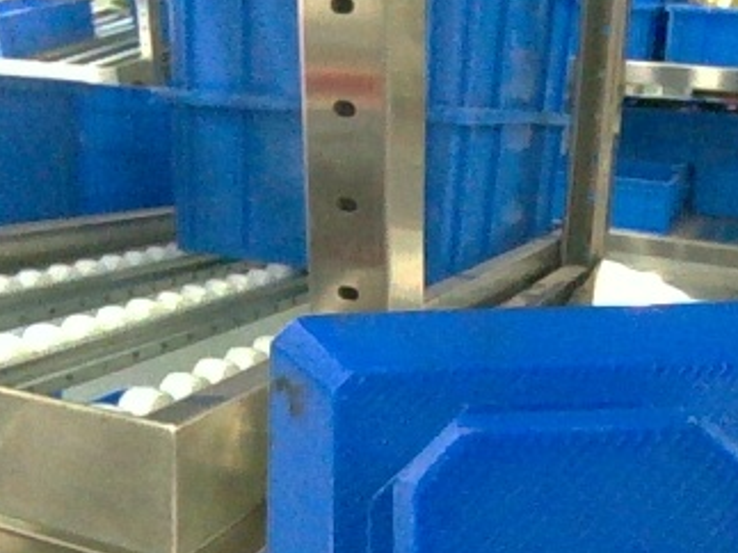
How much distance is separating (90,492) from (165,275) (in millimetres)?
592

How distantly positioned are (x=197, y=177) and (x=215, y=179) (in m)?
0.024

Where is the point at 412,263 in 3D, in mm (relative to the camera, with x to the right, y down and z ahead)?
(26, -7, 551)

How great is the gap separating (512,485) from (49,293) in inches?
34.61

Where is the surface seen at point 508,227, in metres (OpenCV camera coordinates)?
(0.165, -0.057, 1.097)

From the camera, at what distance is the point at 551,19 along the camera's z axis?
3.780 ft

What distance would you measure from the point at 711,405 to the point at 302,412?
0.031 m

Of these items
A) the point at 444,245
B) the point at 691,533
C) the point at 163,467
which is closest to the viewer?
the point at 691,533

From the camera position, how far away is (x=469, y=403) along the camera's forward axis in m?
0.068

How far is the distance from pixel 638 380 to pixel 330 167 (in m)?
0.462

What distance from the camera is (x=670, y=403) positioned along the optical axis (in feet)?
0.216

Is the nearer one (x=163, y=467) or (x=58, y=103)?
(x=163, y=467)

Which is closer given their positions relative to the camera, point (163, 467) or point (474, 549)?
point (474, 549)

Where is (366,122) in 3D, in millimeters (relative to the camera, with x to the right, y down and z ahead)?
(-1, -81, 504)

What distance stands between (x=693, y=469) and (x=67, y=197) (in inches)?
43.88

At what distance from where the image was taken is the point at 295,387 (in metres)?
0.073

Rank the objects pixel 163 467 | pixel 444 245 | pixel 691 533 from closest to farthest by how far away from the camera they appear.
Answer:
pixel 691 533 < pixel 163 467 < pixel 444 245

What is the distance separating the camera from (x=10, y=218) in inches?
40.68

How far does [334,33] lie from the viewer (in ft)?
1.623

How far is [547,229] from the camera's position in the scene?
4.129 ft

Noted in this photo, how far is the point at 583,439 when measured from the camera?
65 mm

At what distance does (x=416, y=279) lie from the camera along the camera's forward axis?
0.555m

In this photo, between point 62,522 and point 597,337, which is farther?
point 62,522
